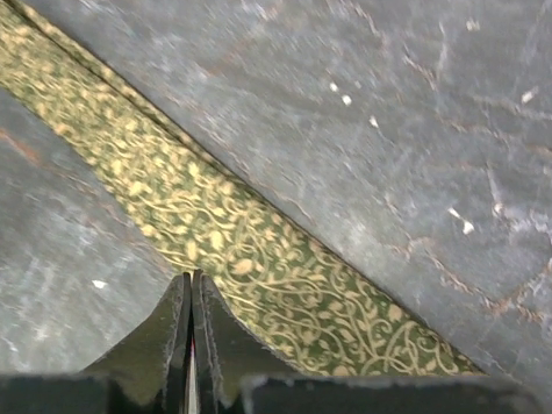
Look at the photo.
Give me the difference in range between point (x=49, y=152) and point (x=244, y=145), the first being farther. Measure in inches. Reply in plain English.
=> My estimate is 1.7 inches.
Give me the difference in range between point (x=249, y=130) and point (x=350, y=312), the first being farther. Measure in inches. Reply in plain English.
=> My estimate is 1.2 inches.
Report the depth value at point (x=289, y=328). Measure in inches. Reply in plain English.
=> About 7.1 inches from the camera.
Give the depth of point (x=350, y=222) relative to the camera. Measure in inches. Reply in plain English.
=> About 7.1 inches.
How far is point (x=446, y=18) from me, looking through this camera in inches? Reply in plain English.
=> Estimated at 7.1 inches.
